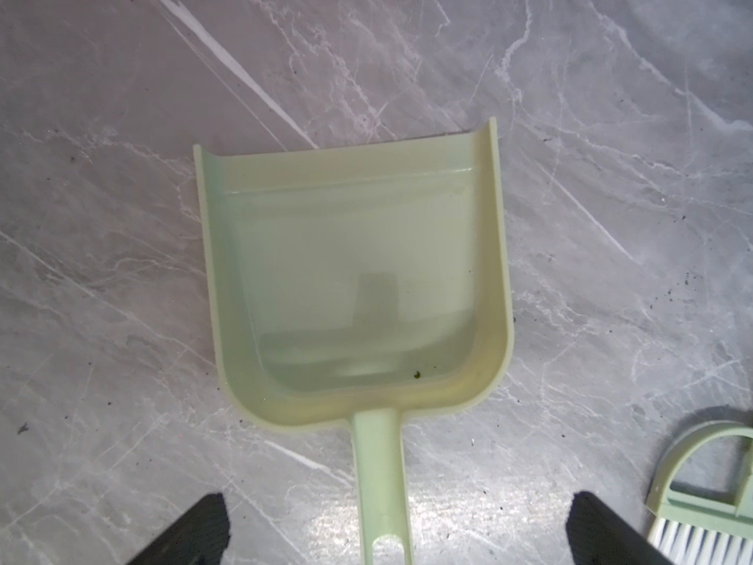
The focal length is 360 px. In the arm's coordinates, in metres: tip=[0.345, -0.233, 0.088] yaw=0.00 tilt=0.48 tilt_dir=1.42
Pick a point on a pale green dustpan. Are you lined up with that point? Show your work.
Pale green dustpan: at (354, 275)
Spot straight below the gripper: (387, 443)
Offset right in the picture ~ -0.014 m
Offset up in the picture ~ 0.068 m
Picture right, in the arm's axes = (cos(yaw), sin(yaw)) = (cos(0.00), sin(0.00)) = (1.000, 0.000)
Picture up, in the arm's axes = (-sin(yaw), cos(yaw)) = (0.000, 1.000)
Move = offset right * picture right + offset up * picture up = -0.014 * (1.000, 0.000) + 0.068 * (0.000, 1.000) = (-0.014, 0.068) m
Target = tip + move = (0.345, -0.233) + (-0.014, 0.068) = (0.331, -0.165) m
Length of the move = sqrt((-0.014)**2 + 0.068**2) = 0.069 m
Lined up (within 0.02 m)? 0.069 >= 0.02, so no
